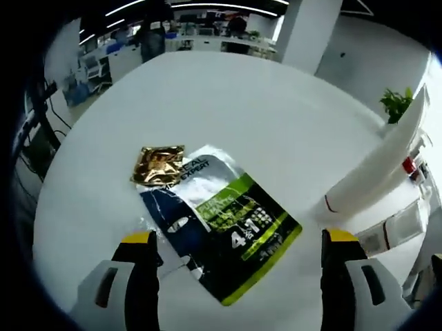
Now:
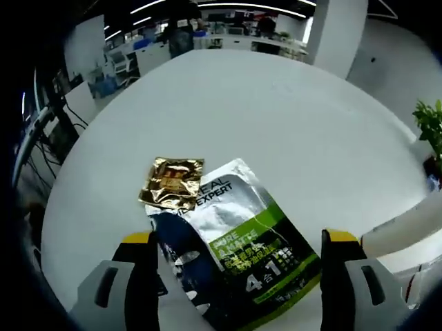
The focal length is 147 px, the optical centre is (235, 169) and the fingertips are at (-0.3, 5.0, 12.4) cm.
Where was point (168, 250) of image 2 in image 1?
[161, 221]
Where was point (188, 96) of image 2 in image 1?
[166, 96]
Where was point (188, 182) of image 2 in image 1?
[172, 163]
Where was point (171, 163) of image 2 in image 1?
[156, 150]
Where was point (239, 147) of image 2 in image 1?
[214, 135]
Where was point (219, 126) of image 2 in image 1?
[195, 119]
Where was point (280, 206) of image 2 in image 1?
[250, 175]
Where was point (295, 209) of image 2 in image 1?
[266, 179]
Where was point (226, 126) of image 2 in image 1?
[201, 118]
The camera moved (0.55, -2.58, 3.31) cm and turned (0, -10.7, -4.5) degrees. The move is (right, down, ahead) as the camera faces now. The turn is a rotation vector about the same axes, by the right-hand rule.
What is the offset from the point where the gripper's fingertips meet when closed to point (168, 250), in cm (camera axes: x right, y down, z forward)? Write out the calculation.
In image 1: (161, 221)
Lens distortion: too large to triangulate
Depth ~ 10.6 cm
Right of the camera ~ -5.9 cm
Down from the camera ~ 7.2 cm
Offset = (right, down, depth) - fingertips = (-5.9, 7.2, 10.6) - (-0.3, 5.0, 12.4) = (-5.6, 2.2, -1.8) cm
Between the fingers? no
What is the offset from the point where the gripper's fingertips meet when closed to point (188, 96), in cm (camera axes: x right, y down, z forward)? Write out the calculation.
In image 1: (166, 96)
Lens distortion: too large to triangulate
Depth ~ 25.2 cm
Right of the camera ~ -9.1 cm
Down from the camera ~ -14.4 cm
Offset = (right, down, depth) - fingertips = (-9.1, -14.4, 25.2) - (-0.3, 5.0, 12.4) = (-8.8, -19.4, 12.8) cm
Between the fingers? no
